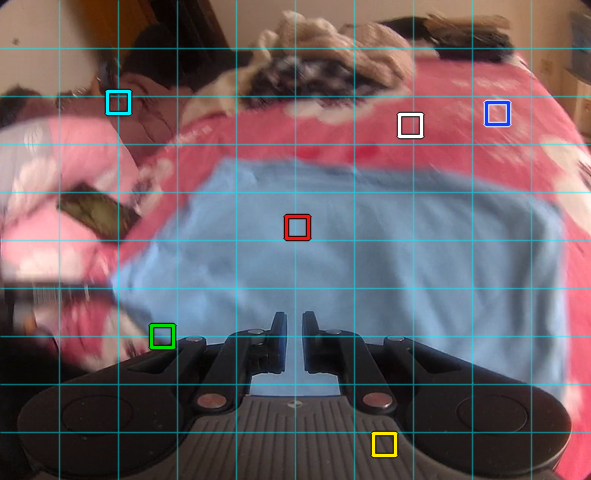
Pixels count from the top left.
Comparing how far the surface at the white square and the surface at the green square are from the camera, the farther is the surface at the white square.
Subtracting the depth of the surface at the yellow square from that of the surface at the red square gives 25.8 cm.
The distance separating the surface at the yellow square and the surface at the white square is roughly 43.2 cm.
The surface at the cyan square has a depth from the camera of 65.8 cm.
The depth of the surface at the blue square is 34.1 cm.
